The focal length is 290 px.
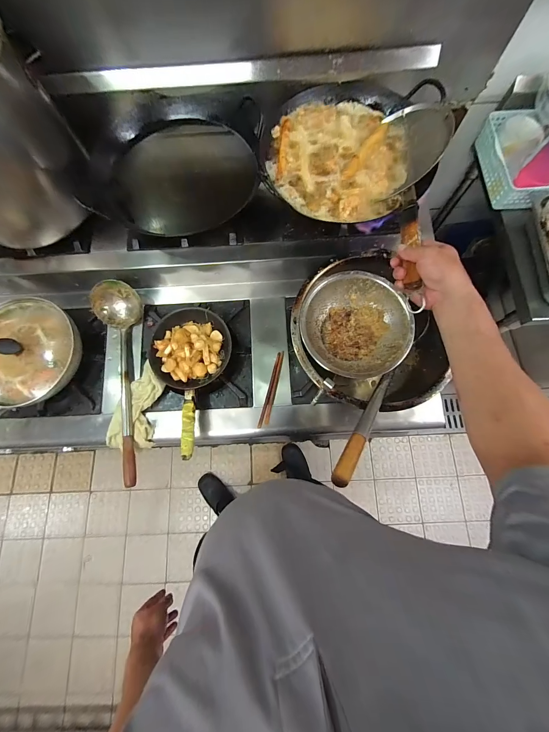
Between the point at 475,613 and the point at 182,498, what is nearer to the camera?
the point at 475,613

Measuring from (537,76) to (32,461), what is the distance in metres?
2.449

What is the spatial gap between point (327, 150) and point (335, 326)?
417 mm

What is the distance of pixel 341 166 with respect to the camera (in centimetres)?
67.7

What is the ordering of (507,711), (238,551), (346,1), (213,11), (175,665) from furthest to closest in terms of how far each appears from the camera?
(213,11)
(346,1)
(238,551)
(175,665)
(507,711)

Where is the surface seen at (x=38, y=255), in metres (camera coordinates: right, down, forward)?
(-0.632, -0.296, 0.763)

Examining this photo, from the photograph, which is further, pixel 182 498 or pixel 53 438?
pixel 182 498

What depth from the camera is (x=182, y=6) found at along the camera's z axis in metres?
0.726

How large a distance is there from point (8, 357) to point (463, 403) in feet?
3.136

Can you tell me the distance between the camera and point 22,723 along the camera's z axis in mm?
1174

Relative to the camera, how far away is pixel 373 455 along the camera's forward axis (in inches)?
58.50

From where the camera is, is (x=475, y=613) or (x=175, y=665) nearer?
(x=475, y=613)

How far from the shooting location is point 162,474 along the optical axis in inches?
58.21

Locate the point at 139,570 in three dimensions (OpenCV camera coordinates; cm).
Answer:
(-65.3, 99.0, 138.9)

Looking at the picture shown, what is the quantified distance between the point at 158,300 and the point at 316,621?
2.660ft

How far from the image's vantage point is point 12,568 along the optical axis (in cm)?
139.2

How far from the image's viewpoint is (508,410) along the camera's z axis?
381mm

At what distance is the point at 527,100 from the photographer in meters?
0.792

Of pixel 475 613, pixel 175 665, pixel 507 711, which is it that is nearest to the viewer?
pixel 507 711

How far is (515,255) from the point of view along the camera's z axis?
0.803m

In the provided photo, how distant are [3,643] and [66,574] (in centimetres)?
34.1

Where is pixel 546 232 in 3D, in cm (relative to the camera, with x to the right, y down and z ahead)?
(67.3, -33.1, 72.8)

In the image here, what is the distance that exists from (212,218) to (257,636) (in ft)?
3.365
